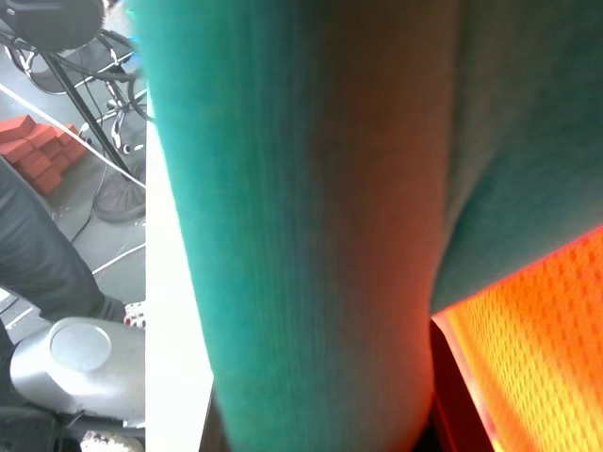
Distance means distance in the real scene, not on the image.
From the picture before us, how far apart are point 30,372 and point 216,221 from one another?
36.1 cm

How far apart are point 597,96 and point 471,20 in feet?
0.069

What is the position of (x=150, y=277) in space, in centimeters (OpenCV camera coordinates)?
(-10.6, 3.8, 26.9)

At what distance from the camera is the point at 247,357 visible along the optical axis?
5.5 cm

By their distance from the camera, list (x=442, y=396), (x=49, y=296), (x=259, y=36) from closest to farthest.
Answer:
(x=259, y=36)
(x=442, y=396)
(x=49, y=296)

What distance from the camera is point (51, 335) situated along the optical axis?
32.5cm

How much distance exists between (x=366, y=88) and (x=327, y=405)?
0.046m

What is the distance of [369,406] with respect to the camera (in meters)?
0.057

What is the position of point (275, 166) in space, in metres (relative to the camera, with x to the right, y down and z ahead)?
(-0.003, -0.007, 0.046)

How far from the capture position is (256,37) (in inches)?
1.57

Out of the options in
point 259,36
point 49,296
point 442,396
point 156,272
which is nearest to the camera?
point 259,36

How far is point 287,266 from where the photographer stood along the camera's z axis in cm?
4.9

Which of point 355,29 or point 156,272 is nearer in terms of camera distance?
point 355,29

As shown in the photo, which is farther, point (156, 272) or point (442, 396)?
point (156, 272)

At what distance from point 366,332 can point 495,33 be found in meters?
0.043

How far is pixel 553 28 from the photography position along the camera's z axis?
0.149 ft

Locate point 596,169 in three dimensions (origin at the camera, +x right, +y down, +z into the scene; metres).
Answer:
(0.044, -0.008, 0.054)

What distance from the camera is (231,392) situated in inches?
2.32

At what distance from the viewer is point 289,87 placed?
4.2cm

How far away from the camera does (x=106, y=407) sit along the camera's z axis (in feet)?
1.106

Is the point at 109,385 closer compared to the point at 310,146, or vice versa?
the point at 310,146

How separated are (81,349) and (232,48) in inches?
14.54

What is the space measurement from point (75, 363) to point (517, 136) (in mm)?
376
